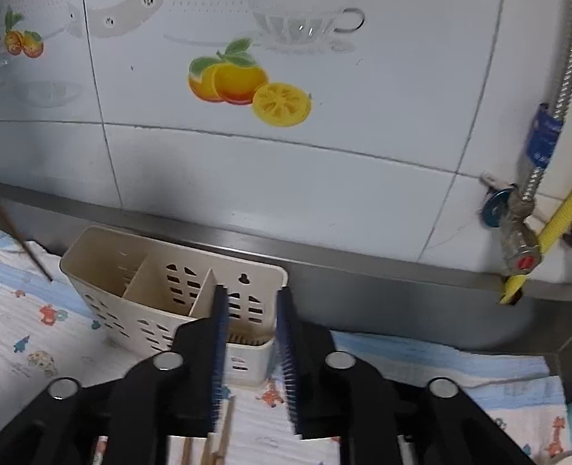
Question: please estimate depth for the counter at (361, 272)
In centimeters, please.
Answer: 33 cm

Question: Depth comparison between the surface at (378, 186) and the surface at (119, 388): which is farther?
Answer: The surface at (378, 186)

Question: Given the surface at (94, 210) and the surface at (483, 165), return the one closer to the camera.
Answer: The surface at (483, 165)

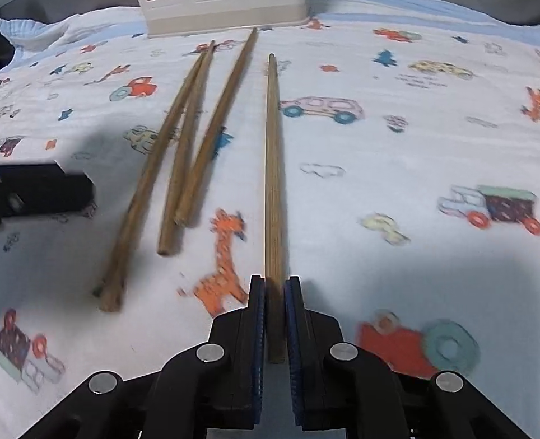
Question: please estimate depth for the printed cloth at (495, 267)
In centimeters, please.
Answer: 12 cm

Question: Depth comparison between the single chopstick at (272, 177) and the surface at (149, 48): which is farther?
Answer: The surface at (149, 48)

Question: Given the surface at (513, 28) and the surface at (434, 201), return the one closer to the camera.
Answer: The surface at (434, 201)

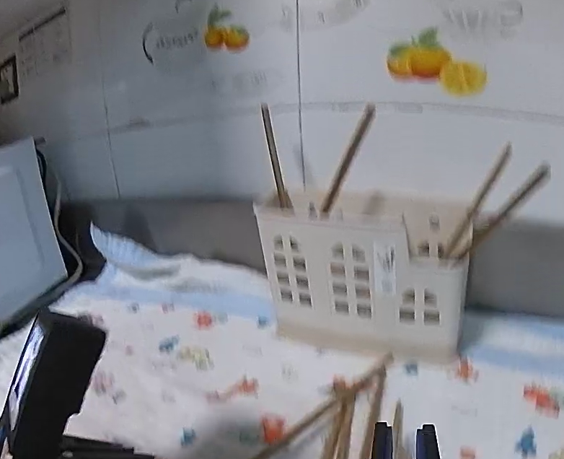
Question: please estimate depth for the surface at (122, 51)
In centimeters, please.
Answer: 58 cm

Question: Depth comparison between the surface at (469, 130) and the surface at (324, 410): which is farther?
Answer: The surface at (469, 130)

Question: Given the surface at (559, 81) and the surface at (234, 220), return the one closer to the camera.
Answer: The surface at (559, 81)

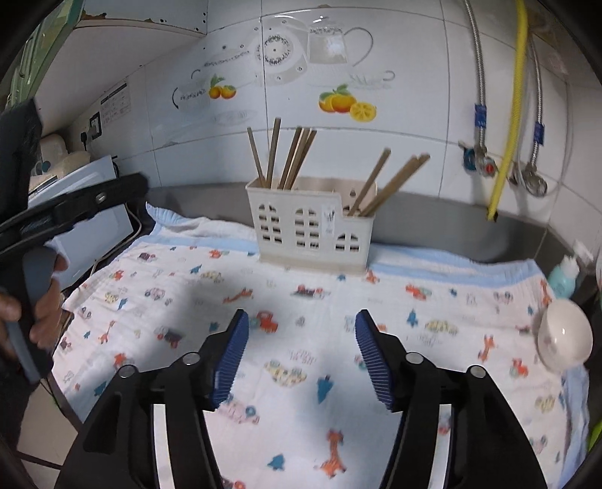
Question: please estimate depth for the tiled wall at (414, 94)
In centimeters, please.
Answer: 28 cm

Question: Depth comparison between the printed cloth at (188, 297) and the surface at (250, 360): which is farther?
Answer: The printed cloth at (188, 297)

